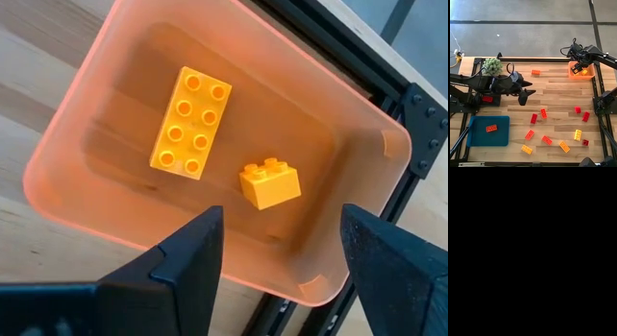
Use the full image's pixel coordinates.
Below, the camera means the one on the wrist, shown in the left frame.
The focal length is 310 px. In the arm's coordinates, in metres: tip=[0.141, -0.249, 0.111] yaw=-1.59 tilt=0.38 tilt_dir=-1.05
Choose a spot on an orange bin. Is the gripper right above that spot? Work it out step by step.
Orange bin: at (72, 196)
Where the gripper would land: (214, 161)
Gap right in the image ≈ -0.083 m
Gap up in the image ≈ -0.009 m
Image right, in the arm's axes = (cos(yaw), sin(yaw)) = (cos(-1.59), sin(-1.59)) = (-0.019, -1.000)
Image up, in the arm's axes = (-sin(yaw), cos(yaw)) = (1.000, -0.019)
Move = gap right · image right + gap up · image up = -0.083 · (-0.019, -1.000) + (-0.009) · (1.000, -0.019) = (-0.007, 0.083) m
Goal = tip + move = (0.141, -0.249) + (-0.007, 0.083) = (0.134, -0.166) m
Length of the move = √((-0.007)² + 0.083²) = 0.083 m
Lined up (within 0.02 m)? 0.083 ≥ 0.02, so no
